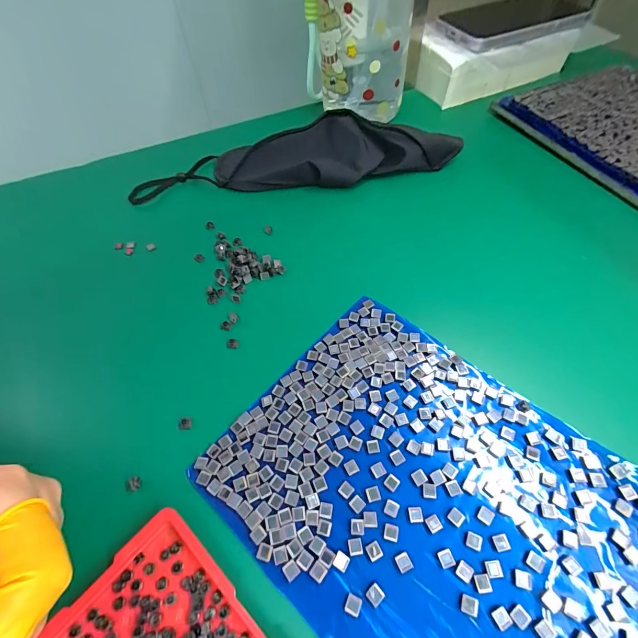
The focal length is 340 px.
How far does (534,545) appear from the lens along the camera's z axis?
0.15m

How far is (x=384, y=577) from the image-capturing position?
148 millimetres

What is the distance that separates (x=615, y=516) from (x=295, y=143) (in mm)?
324

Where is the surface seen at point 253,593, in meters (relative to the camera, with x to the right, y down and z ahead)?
(-0.029, 0.121, 0.150)

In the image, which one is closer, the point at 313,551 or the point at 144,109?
the point at 313,551

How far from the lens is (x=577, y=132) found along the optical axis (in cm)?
30.7

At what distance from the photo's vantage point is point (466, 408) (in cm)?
18.6

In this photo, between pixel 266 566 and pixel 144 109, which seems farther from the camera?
pixel 144 109

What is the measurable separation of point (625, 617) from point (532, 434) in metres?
0.07

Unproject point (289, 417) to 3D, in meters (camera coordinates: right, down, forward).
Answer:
(-0.016, 0.054, 0.187)

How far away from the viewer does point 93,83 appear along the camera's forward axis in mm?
392

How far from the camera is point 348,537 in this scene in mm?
156

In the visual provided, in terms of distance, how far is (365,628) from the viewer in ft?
0.46

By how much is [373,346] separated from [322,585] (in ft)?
0.40

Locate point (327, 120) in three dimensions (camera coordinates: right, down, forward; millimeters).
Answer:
(8, -175, 300)

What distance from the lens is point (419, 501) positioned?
0.16 meters

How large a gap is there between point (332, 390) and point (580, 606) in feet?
0.45

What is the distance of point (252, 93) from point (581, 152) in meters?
0.33

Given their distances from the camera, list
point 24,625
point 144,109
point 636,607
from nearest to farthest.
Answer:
point 24,625 < point 636,607 < point 144,109

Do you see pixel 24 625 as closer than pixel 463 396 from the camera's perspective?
Yes

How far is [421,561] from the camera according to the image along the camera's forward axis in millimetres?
150

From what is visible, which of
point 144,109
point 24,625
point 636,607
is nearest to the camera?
point 24,625

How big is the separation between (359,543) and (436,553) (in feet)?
0.11
